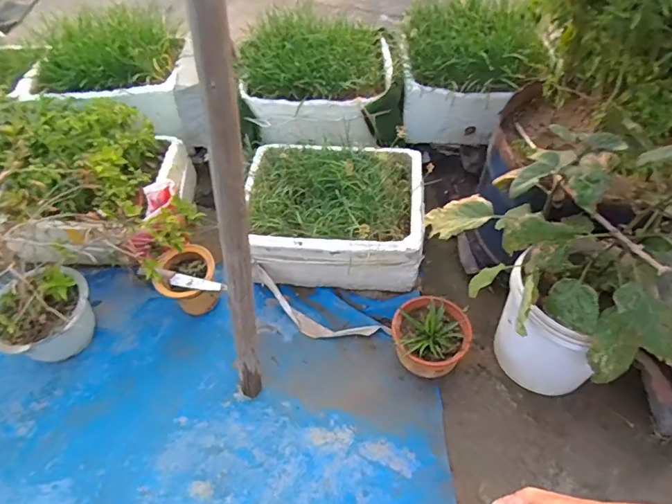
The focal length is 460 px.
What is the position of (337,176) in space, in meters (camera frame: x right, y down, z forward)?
(0.005, -0.228, 1.391)

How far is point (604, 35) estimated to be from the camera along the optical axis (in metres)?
0.941

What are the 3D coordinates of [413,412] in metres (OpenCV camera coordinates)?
(0.218, 0.449, 1.297)

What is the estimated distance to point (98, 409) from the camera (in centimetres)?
133.8

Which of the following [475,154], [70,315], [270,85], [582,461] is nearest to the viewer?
[582,461]

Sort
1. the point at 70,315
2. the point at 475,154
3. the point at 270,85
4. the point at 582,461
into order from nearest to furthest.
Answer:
1. the point at 582,461
2. the point at 70,315
3. the point at 270,85
4. the point at 475,154

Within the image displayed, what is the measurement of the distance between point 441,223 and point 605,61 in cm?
49.1

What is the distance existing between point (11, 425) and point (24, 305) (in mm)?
349

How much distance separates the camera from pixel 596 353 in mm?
1017

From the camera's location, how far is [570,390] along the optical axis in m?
1.266

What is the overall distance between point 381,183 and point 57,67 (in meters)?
1.188

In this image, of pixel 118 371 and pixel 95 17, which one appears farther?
pixel 95 17

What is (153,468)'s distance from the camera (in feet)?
4.063

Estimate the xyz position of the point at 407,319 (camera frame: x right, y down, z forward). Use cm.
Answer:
(20.2, 19.0, 130.3)

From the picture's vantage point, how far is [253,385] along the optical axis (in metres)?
1.304

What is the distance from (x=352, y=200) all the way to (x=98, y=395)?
94.3cm

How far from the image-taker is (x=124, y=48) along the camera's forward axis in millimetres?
1569

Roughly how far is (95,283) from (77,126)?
1.845ft

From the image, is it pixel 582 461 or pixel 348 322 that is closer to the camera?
pixel 582 461

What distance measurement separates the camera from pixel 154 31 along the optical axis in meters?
1.725

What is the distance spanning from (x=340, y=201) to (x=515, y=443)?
82.2 cm

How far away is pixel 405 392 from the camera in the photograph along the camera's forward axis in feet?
4.381

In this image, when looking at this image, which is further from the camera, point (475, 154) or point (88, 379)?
point (475, 154)
